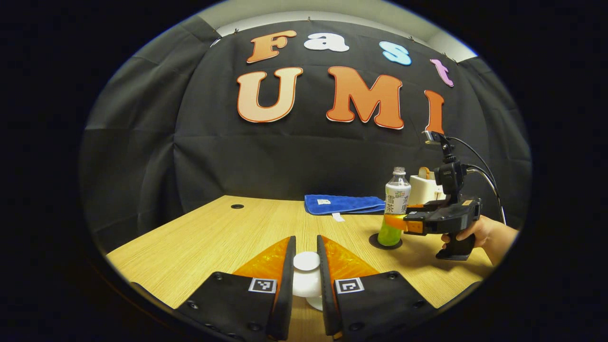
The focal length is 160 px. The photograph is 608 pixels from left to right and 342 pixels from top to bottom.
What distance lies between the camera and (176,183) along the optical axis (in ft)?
1.85

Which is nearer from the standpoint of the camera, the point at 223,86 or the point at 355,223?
the point at 355,223

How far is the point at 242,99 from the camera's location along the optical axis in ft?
1.89

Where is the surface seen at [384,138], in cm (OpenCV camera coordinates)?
(34.7, -17.6, 57.8)

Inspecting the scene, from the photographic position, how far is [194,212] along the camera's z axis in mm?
426

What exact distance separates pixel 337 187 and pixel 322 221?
225 mm

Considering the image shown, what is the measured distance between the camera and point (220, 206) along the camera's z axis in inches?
21.09

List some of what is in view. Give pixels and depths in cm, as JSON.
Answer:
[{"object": "lid", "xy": [307, 260], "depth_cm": 9.8}]

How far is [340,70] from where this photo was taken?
521 mm

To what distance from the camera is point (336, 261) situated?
0.304 ft

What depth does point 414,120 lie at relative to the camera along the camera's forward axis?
52.5 centimetres

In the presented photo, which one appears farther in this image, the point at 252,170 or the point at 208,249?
the point at 252,170

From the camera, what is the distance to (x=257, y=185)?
0.69 meters

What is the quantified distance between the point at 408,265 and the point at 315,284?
0.905ft

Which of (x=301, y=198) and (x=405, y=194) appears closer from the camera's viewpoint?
(x=405, y=194)

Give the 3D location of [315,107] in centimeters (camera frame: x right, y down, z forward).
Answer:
(4.7, -32.5, 59.0)

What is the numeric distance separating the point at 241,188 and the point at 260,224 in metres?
0.32

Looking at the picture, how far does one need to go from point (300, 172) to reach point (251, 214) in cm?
29.3
